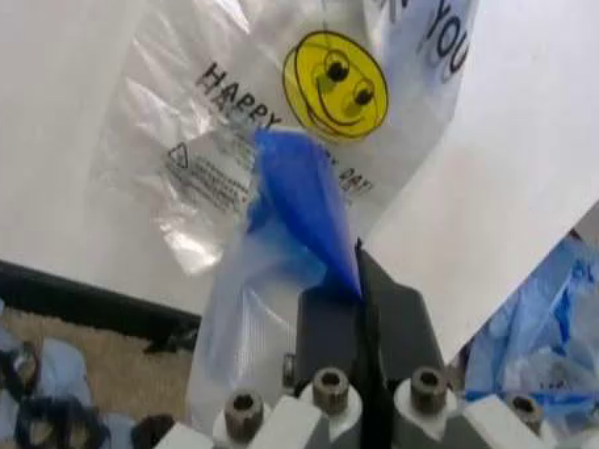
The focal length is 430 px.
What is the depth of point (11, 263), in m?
0.455
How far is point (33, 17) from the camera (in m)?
0.335
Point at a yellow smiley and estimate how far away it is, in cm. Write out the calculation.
Pixel: (334, 82)
Edge pixels: (295, 46), (372, 129)
Span in the image = sqrt((372 - 295)**2 + (129 - 46)**2) = 113 px
Physical span ~ 9.9 cm
Distance = focal length * physical span / span in the image = 430 * 9.9 / 113 = 37.7 cm
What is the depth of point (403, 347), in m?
0.097
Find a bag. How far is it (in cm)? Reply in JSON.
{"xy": [342, 50], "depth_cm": 35.3}
